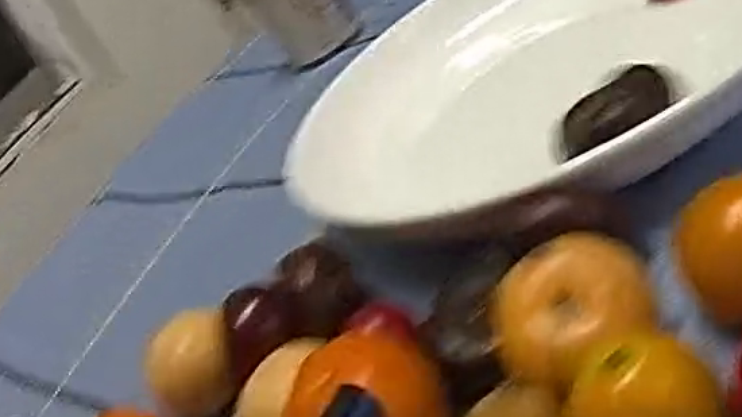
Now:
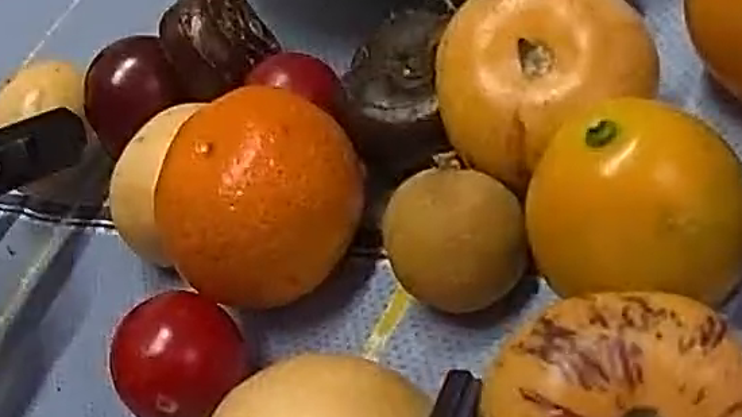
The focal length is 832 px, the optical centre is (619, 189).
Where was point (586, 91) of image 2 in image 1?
[604, 328]
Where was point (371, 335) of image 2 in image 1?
out of view
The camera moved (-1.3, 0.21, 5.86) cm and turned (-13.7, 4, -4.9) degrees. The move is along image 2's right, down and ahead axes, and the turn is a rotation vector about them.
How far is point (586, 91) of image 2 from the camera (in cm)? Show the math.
Match in image 1: (604, 328)
Lens distortion: small
With the camera's turn undone = (604, 328) rotated by (13.7, -4, 4.9) degrees = (543, 124)
Disparity in x = 543 - 586 = -43 px
Pixels from centre = 543 - 619 = -76 px
Depth = (focal length * move right - pixels from centre * move ahead) / disparity = (832 * (-1.3) - (-76) * 5.86) / (-43) = (-1081.6 - (-445.36)) / (-43) = -636.24 / (-43) = 14.8 cm
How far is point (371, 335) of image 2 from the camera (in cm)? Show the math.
Match in image 1: out of view, so can't triangulate
Depth by eye: about 16.4 cm
